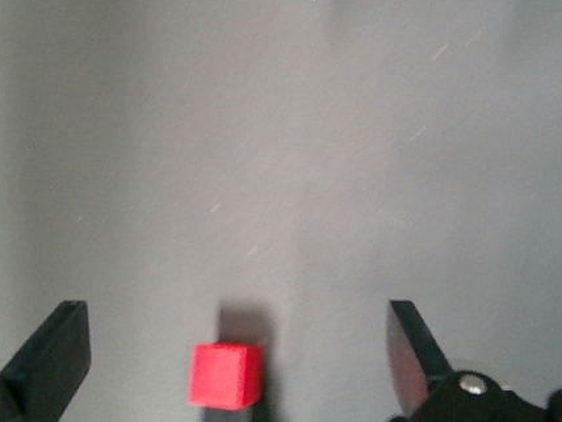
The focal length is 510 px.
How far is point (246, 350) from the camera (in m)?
0.331
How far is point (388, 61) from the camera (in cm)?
27.4
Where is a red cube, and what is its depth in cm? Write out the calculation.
Position in the image: (226, 368)
Opposite edges: (191, 376), (260, 376)
Size in pixels = 260 − 191 = 69 px
Actual size ≈ 4.7 cm
Distance from the camera = focal length × actual size ÷ size in pixels = 510 × 4.7 ÷ 69 = 34.7 cm
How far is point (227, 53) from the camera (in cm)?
29.8
